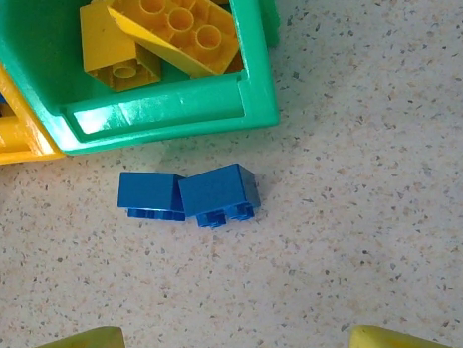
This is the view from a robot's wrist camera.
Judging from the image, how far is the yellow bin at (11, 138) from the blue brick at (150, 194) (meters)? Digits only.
0.088

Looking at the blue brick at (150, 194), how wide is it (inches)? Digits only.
1.3

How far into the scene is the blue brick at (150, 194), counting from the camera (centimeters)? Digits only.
19.6

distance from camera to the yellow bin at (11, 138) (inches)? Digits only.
8.4

